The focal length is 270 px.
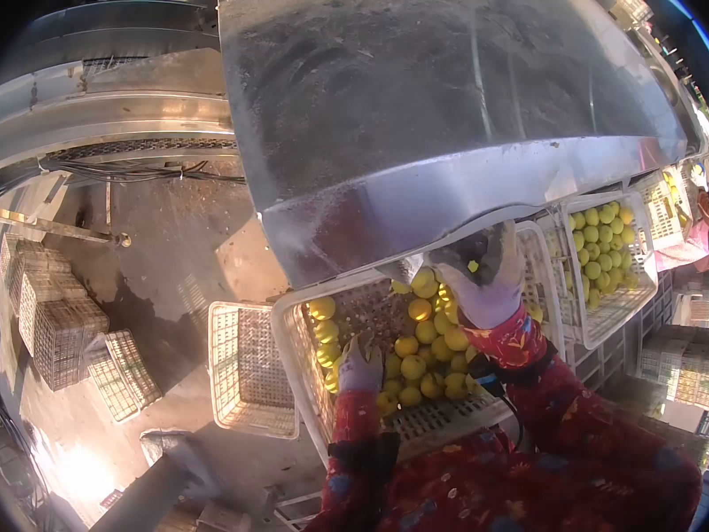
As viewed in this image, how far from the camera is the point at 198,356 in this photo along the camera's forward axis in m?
1.372

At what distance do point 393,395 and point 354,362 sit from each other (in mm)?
253

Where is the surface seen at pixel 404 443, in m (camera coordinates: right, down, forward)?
(0.094, 0.337, 0.434)

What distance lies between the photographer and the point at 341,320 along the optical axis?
65.1 cm

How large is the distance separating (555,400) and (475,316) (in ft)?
0.573

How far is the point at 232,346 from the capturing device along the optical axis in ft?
3.652

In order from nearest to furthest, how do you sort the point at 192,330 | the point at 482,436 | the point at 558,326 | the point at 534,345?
the point at 534,345, the point at 482,436, the point at 558,326, the point at 192,330

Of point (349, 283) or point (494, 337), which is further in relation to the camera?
point (349, 283)

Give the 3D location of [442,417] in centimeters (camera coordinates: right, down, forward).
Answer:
(18.0, 31.2, 48.0)

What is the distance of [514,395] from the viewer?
276 millimetres

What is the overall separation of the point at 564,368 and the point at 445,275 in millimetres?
211

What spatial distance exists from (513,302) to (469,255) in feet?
0.220

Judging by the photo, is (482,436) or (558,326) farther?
(558,326)

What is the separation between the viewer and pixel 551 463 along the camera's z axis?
172mm

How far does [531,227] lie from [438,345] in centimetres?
33.8

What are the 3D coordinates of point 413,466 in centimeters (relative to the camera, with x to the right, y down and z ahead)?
(9.7, 33.2, 35.6)

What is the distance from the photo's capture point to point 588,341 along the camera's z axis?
0.431 metres

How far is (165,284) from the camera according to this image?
55.25 inches

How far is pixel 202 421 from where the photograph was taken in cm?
135.6

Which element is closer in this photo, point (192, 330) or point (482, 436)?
point (482, 436)

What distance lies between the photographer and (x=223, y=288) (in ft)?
4.445

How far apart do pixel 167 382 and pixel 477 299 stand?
6.451ft

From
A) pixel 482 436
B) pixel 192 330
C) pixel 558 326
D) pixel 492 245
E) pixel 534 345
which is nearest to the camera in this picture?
pixel 492 245
